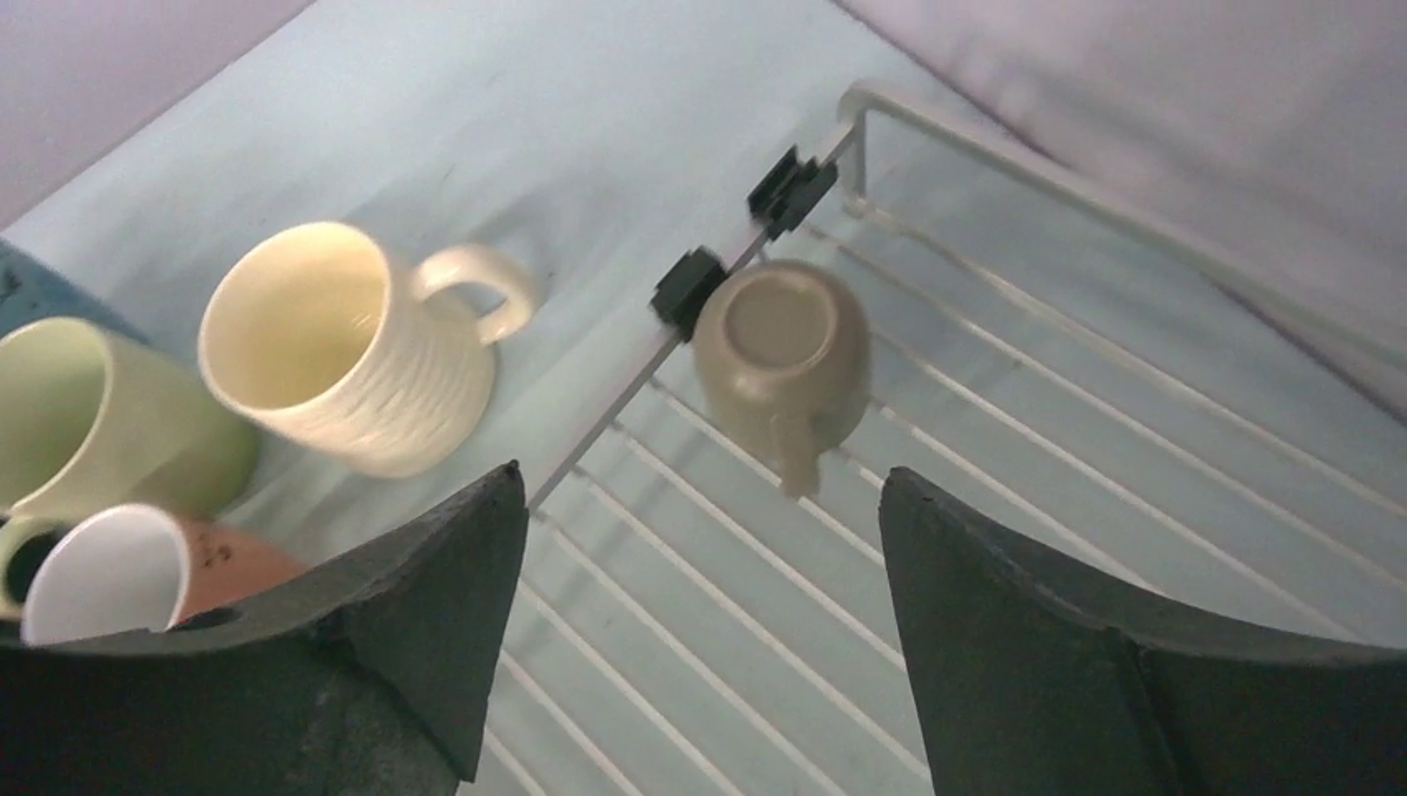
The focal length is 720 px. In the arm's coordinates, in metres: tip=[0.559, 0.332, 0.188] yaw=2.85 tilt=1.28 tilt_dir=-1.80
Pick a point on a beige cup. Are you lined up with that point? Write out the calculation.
Beige cup: at (783, 330)
Where the gripper would land, going straight down: (777, 585)
Error right in the picture ≈ 0.013 m
Error up in the picture ≈ 0.070 m
Picture right, in the arm's axes = (cos(yaw), sin(yaw)) = (cos(2.85), sin(2.85)) = (-0.958, 0.287)
Picture up, in the arm's axes = (-sin(yaw), cos(yaw)) = (-0.287, -0.958)
Move = error right × picture right + error up × picture up = 0.013 × (-0.958, 0.287) + 0.070 × (-0.287, -0.958) = (-0.033, -0.063) m
Target = tip + move = (0.559, 0.332) + (-0.033, -0.063) = (0.526, 0.269) m
Distance to move = √((-0.033)² + (-0.063)²) = 0.071 m
Lined up (within 0.02 m)? 0.071 ≥ 0.02, so no
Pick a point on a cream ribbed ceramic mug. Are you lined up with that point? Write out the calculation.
Cream ribbed ceramic mug: at (374, 410)
Where the gripper would land, going straight down: (777, 585)
Error right in the picture ≈ -0.161 m
Error up in the picture ≈ 0.067 m
Picture right, in the arm's axes = (cos(yaw), sin(yaw)) = (cos(2.85), sin(2.85)) = (-0.958, 0.287)
Picture up, in the arm's axes = (-sin(yaw), cos(yaw)) = (-0.287, -0.958)
Move = error right × picture right + error up × picture up = -0.161 × (-0.958, 0.287) + 0.067 × (-0.287, -0.958) = (0.135, -0.110) m
Target = tip + move = (0.559, 0.332) + (0.135, -0.110) = (0.694, 0.222) m
Distance to move = √(0.135² + (-0.110)²) = 0.174 m
Lined up (within 0.02 m)? 0.174 ≥ 0.02, so no
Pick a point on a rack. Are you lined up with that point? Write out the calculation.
Rack: at (1097, 398)
Where the gripper would land, going straight down: (777, 585)
Error right in the picture ≈ 0.141 m
Error up in the picture ≈ 0.074 m
Picture right, in the arm's axes = (cos(yaw), sin(yaw)) = (cos(2.85), sin(2.85)) = (-0.958, 0.287)
Picture up, in the arm's axes = (-sin(yaw), cos(yaw)) = (-0.287, -0.958)
Move = error right × picture right + error up × picture up = 0.141 × (-0.958, 0.287) + 0.074 × (-0.287, -0.958) = (-0.156, -0.030) m
Target = tip + move = (0.559, 0.332) + (-0.156, -0.030) = (0.403, 0.302) m
Distance to move = √((-0.156)² + (-0.030)²) = 0.159 m
Lined up (within 0.02 m)? 0.159 ≥ 0.02, so no
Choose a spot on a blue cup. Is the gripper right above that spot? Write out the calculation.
Blue cup: at (42, 294)
Where the gripper would land, going straight down: (777, 585)
Error right in the picture ≈ -0.344 m
Error up in the picture ≈ 0.135 m
Picture right, in the arm's axes = (cos(yaw), sin(yaw)) = (cos(2.85), sin(2.85)) = (-0.958, 0.287)
Picture up, in the arm's axes = (-sin(yaw), cos(yaw)) = (-0.287, -0.958)
Move = error right × picture right + error up × picture up = -0.344 × (-0.958, 0.287) + 0.135 × (-0.287, -0.958) = (0.291, -0.228) m
Target = tip + move = (0.559, 0.332) + (0.291, -0.228) = (0.850, 0.104) m
Distance to move = √(0.291² + (-0.228)²) = 0.370 m
Lined up (within 0.02 m)? 0.370 ≥ 0.02, so no
